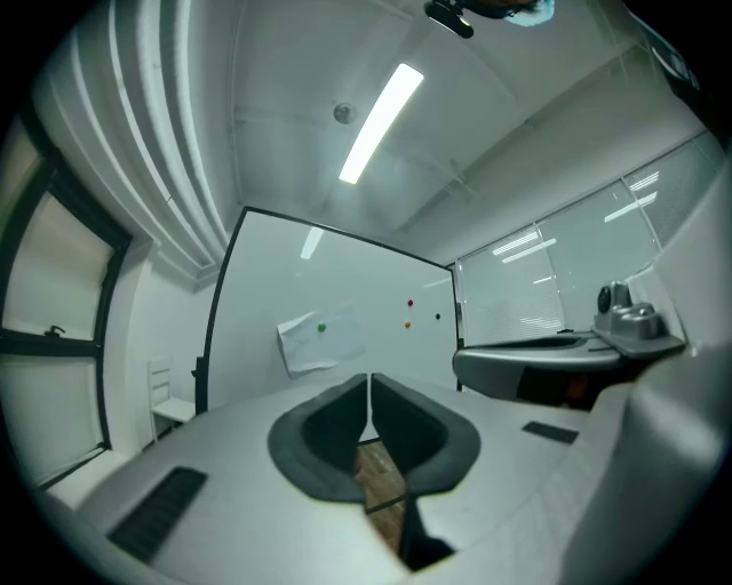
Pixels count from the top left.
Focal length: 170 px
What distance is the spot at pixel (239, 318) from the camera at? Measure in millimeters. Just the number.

485

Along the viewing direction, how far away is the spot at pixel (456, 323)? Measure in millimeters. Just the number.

975

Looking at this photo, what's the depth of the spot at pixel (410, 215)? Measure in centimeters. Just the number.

277.5

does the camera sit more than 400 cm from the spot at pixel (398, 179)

No.

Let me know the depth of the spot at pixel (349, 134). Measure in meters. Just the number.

1.480

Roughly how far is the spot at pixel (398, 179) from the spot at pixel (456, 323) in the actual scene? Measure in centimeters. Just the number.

205.7

